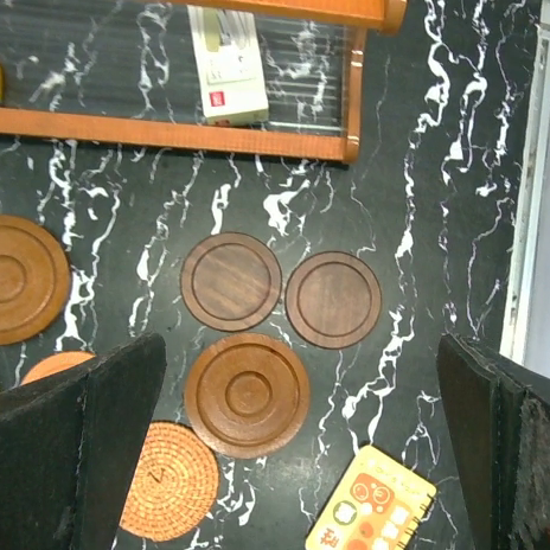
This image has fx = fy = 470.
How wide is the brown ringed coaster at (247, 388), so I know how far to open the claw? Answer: 10.8 centimetres.
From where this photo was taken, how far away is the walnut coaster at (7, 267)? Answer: 38.9 centimetres.
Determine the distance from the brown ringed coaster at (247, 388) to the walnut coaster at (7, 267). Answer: 22.6 centimetres.
